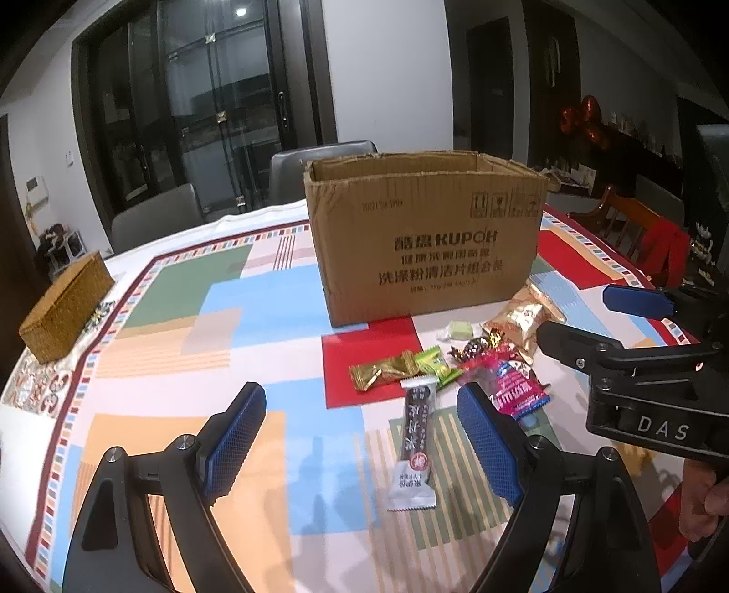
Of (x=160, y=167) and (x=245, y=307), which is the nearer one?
(x=245, y=307)

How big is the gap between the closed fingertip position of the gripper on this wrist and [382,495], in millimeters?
101

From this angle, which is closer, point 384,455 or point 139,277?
point 384,455

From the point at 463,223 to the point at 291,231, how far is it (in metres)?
0.372

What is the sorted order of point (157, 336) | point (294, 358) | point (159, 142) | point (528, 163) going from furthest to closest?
point (528, 163) → point (159, 142) → point (157, 336) → point (294, 358)

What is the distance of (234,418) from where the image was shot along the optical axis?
3.38 inches

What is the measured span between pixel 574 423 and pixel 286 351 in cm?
28.5

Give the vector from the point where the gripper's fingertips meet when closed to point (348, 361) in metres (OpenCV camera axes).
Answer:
(-0.011, 0.014, 0.131)

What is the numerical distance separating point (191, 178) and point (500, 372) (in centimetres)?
171.9

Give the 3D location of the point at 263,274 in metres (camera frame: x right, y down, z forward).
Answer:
(-0.145, -0.053, 0.400)

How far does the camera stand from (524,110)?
5.596 feet

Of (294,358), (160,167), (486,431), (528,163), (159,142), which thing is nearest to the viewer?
(486,431)

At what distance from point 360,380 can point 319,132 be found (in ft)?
4.367

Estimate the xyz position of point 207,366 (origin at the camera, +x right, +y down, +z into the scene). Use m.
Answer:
(-0.166, 0.061, 0.267)

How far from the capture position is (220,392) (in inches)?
9.50

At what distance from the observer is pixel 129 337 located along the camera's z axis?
31.5 cm

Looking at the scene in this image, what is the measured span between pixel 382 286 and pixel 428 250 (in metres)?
0.055

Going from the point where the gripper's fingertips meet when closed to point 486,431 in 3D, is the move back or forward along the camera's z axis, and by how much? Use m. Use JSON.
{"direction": "back", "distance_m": 0.045}

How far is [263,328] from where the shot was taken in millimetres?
305

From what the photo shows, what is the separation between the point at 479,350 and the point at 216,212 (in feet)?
5.420

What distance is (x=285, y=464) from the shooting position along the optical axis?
0.612 feet

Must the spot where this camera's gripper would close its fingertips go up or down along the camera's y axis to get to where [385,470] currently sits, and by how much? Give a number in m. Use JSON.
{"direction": "down", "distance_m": 0.081}

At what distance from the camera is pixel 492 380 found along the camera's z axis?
19.6 centimetres

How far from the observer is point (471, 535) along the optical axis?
132mm

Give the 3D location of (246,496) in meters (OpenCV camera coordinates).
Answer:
(-0.086, 0.140, 0.164)

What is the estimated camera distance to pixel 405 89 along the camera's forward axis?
1.017 meters

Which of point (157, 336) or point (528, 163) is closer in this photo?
point (157, 336)
